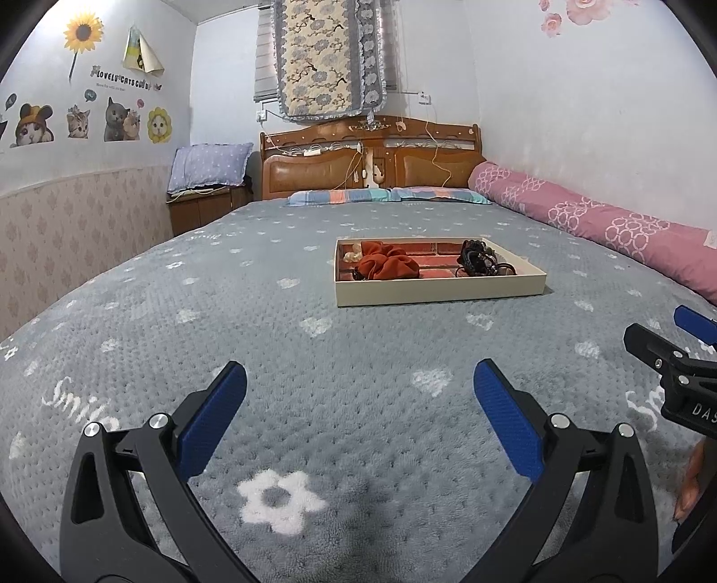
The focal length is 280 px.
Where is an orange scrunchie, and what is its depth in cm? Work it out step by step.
Location: (384, 262)
Edges: (361, 260), (415, 261)
Size in the image = √((415 − 361)² + (261 − 260)²) = 54 px
True size ≈ 7.4 cm
Depth = focal length × true size / size in the image = 280 × 7.4 / 54 = 38.4 cm
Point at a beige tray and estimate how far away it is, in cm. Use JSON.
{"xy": [529, 282], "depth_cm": 36.6}
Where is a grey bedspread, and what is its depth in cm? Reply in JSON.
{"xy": [364, 438], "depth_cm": 16.9}
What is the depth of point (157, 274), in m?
0.50
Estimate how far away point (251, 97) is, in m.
1.83
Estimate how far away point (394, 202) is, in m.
1.61
